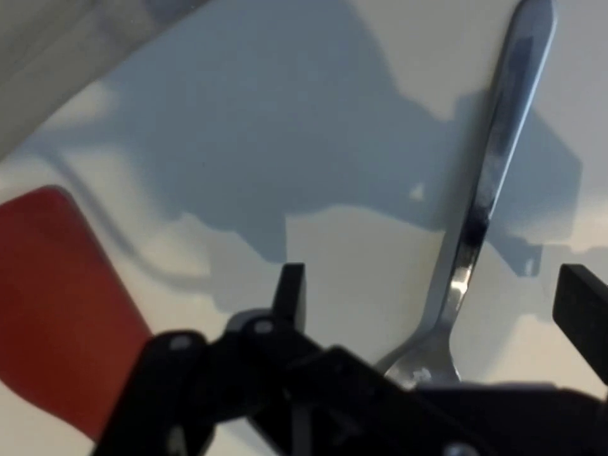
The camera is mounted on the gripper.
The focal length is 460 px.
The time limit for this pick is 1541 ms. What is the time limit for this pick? 1541 ms
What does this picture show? A close view from a robot gripper shows a shiny metal utensil that looks like a spoon and a red object on a pale surface.
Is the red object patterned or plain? Plain, with no visible pattern
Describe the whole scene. A slender silver utensil lies on a pale surface, its wide end partly hidden behind the black gripper at the bottom. A red object with a rounded corner is at the left, and a greyish band crosses the top left corner. Large bluish-grey shadows spread over the surface.
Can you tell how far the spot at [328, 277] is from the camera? About 0.183 meters.
